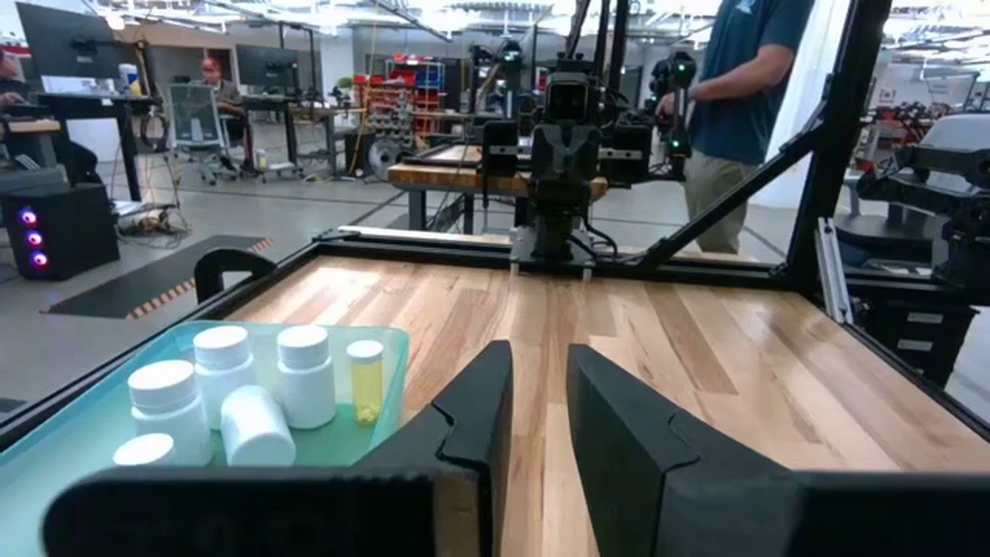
How far must I translate sideways so my jaws align with the pill bottle at (x=303, y=393)?
Around 15.5 centimeters to the left.
How far must I translate sideways so my jaws align with the white cap at (x=221, y=345)?
Around 21.0 centimeters to the left.
If the end effector travels 14 centimeters straight along where it's pointed, does it stop short of the white cap at (x=221, y=345)? Write 1 for yes and 0 for no.
1
Question for the scene: gripper goes 9.1 centimeters ahead in its facing direction — is the pill bottle at (x=303, y=393) still beyond it? Write 1 for yes and 0 for no.
1
Give the vertical distance between the gripper's pointing direction and the pill bottle at (x=303, y=393) in the hand-mounted camera view.
Move 14.7 centimeters down.
